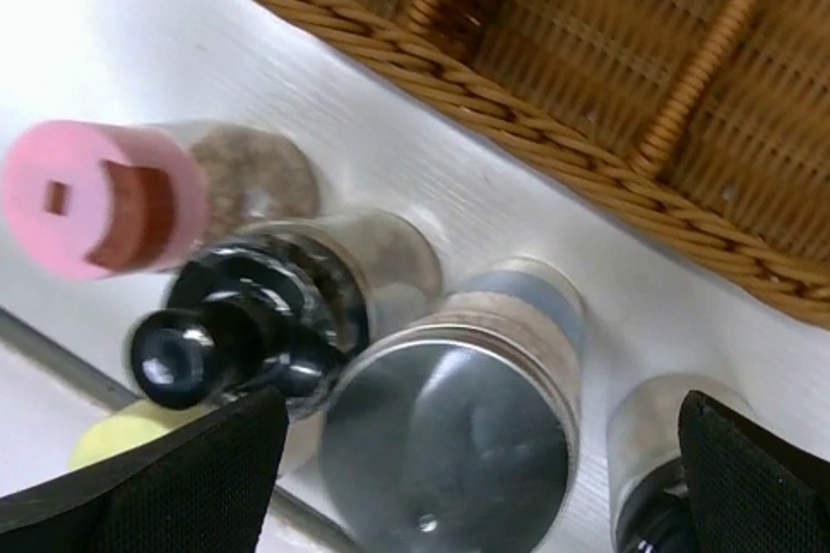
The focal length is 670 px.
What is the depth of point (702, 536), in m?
0.13
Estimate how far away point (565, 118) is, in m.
0.27
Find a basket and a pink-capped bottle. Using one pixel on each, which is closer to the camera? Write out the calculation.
Basket: at (793, 95), depth ≈ 25.0 cm
Pink-capped bottle: at (101, 201), depth ≈ 19.0 cm
Depths: 19.0 < 25.0
Closer: pink-capped bottle
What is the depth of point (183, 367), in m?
0.16
